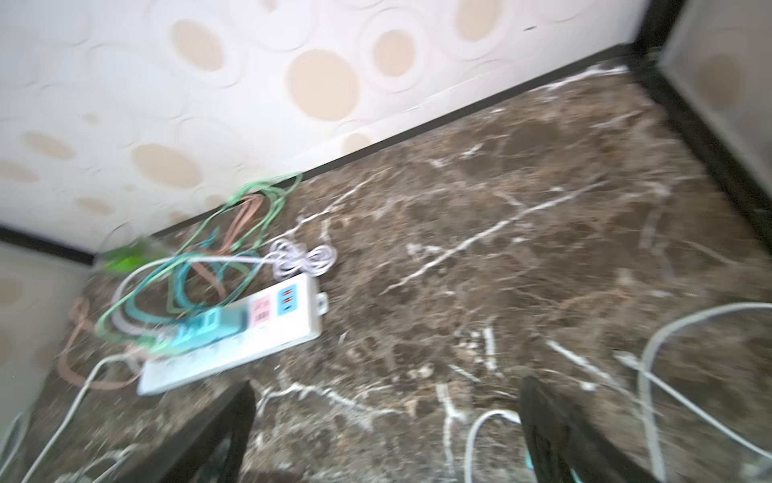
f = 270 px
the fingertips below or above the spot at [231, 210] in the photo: below
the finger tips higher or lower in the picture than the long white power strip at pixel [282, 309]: lower
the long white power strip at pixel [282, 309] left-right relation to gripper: left
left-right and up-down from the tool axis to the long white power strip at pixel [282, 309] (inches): 5.3 left; 5.7 down
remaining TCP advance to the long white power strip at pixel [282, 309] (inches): 8.4
